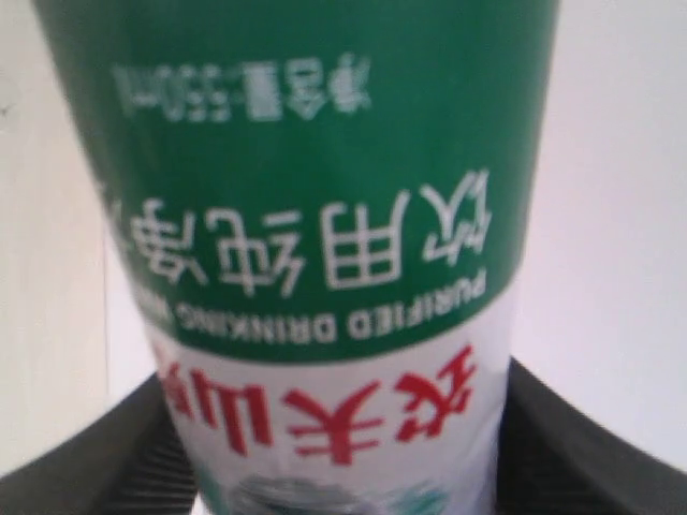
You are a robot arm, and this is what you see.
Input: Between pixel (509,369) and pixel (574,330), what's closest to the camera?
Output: Pixel (509,369).
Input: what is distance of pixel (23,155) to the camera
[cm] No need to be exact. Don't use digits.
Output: Forty-six centimetres.
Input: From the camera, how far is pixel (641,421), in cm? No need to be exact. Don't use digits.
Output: Forty-four centimetres.
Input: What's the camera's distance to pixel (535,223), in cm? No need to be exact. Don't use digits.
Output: Forty-two centimetres.
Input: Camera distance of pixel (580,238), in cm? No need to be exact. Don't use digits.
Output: Forty-one centimetres.
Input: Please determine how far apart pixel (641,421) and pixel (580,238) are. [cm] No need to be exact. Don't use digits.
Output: Seventeen centimetres.
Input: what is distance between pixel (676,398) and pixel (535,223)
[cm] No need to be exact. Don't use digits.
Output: Eighteen centimetres.
